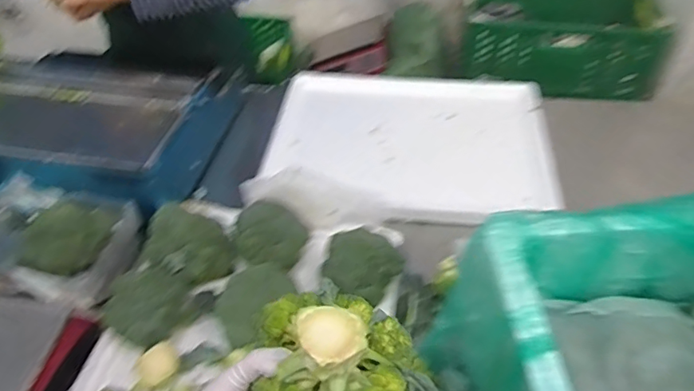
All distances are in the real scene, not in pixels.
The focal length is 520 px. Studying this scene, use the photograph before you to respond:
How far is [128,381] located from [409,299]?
0.415 metres

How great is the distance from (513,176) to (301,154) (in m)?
0.409

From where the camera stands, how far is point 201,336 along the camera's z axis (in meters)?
0.757

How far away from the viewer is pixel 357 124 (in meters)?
1.092

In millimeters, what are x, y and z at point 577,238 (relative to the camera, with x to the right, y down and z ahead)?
(259, 49, 583)

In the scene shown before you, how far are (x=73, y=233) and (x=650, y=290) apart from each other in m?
0.785

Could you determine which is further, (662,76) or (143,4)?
(662,76)

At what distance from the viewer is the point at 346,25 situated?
190.1 centimetres

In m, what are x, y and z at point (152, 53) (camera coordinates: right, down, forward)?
(-0.473, -0.347, 1.266)

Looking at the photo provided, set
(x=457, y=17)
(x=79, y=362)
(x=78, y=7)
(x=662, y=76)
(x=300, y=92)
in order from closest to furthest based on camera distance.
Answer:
(x=79, y=362) < (x=78, y=7) < (x=300, y=92) < (x=662, y=76) < (x=457, y=17)

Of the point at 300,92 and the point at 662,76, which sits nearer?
the point at 300,92

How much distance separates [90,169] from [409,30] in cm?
114.2

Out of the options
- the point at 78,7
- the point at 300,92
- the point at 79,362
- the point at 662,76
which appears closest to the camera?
the point at 79,362

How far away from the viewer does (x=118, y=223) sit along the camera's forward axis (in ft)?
2.662

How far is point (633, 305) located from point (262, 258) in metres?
0.506

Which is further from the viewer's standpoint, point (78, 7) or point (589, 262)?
point (78, 7)

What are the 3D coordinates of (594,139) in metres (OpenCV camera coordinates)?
(0.561, -0.127, 1.177)

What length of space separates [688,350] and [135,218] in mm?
803

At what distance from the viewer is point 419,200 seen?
37.68 inches

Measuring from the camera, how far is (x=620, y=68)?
157.7 centimetres

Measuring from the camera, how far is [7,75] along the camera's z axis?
1.010 meters

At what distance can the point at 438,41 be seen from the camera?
1.691 meters

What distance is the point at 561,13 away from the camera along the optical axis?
1.777m
